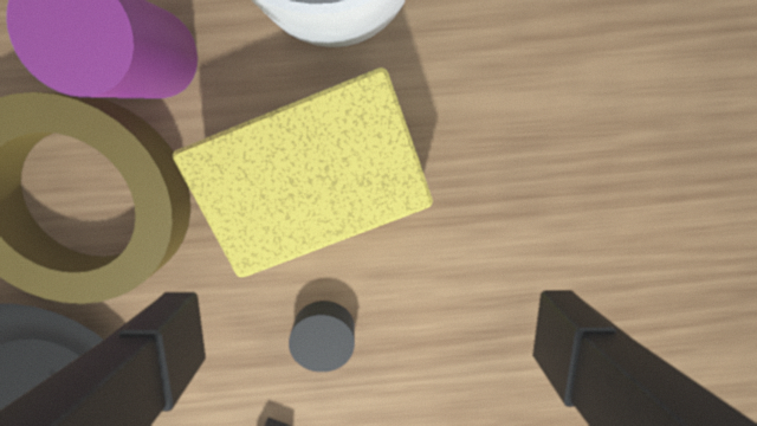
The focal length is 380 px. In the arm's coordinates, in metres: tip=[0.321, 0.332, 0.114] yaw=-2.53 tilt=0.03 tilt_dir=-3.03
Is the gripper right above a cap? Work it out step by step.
Cap: at (322, 336)
Where the gripper would land: (366, 228)
Offset right in the image: about -0.027 m
Offset up in the image: about -0.078 m
Image right, in the arm's axes = (cos(yaw), sin(yaw)) = (cos(-2.53), sin(-2.53)) = (-0.819, -0.574)
Image up, in the arm's axes = (-sin(yaw), cos(yaw)) = (0.574, -0.819)
Move = offset right * image right + offset up * image up = -0.027 * (-0.819, -0.574) + (-0.078) * (0.574, -0.819) = (-0.023, 0.079) m
Goal = tip + move = (0.321, 0.332) + (-0.023, 0.079) = (0.298, 0.411) m
Distance to move = sqrt((-0.023)^2 + 0.079^2) = 0.082 m
Lined up (within 0.02 m)? 0.082 >= 0.02, so no
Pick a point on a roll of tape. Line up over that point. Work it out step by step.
Roll of tape: at (142, 172)
Where the gripper would land: (366, 228)
Offset right in the image: about -0.115 m
Offset up in the image: about 0.026 m
Image right, in the arm's axes = (cos(yaw), sin(yaw)) = (cos(-2.53), sin(-2.53)) = (-0.819, -0.574)
Image up, in the arm's axes = (-sin(yaw), cos(yaw)) = (0.574, -0.819)
Move = offset right * image right + offset up * image up = -0.115 * (-0.819, -0.574) + 0.026 * (0.574, -0.819) = (0.109, 0.045) m
Goal = tip + move = (0.321, 0.332) + (0.109, 0.045) = (0.430, 0.377) m
Distance to move = sqrt(0.109^2 + 0.045^2) = 0.118 m
Lined up already (within 0.02 m)? 0.118 >= 0.02, so no
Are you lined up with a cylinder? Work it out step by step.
Cylinder: at (103, 46)
Where the gripper would land: (366, 228)
Offset right in the image: about -0.101 m
Offset up in the image: about 0.081 m
Image right, in the arm's axes = (cos(yaw), sin(yaw)) = (cos(-2.53), sin(-2.53)) = (-0.819, -0.574)
Image up, in the arm's axes = (-sin(yaw), cos(yaw)) = (0.574, -0.819)
Move = offset right * image right + offset up * image up = -0.101 * (-0.819, -0.574) + 0.081 * (0.574, -0.819) = (0.129, -0.008) m
Goal = tip + move = (0.321, 0.332) + (0.129, -0.008) = (0.450, 0.324) m
Distance to move = sqrt(0.129^2 + (-0.008)^2) = 0.129 m
Lined up (within 0.02 m)? 0.129 >= 0.02, so no
